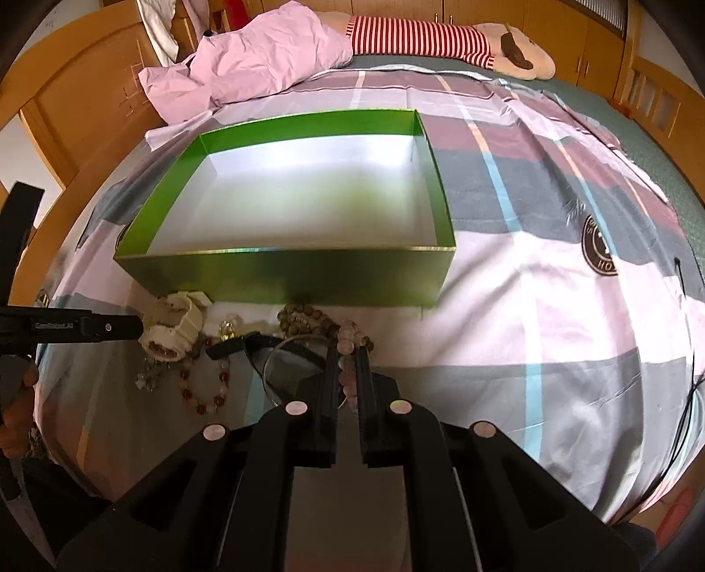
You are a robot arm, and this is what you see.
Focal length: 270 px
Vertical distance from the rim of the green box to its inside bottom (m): 0.070 metres
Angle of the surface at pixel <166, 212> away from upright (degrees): 1°
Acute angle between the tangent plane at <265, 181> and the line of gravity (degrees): 89°
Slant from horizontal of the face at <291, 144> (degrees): 87°
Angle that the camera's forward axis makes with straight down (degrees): 31°
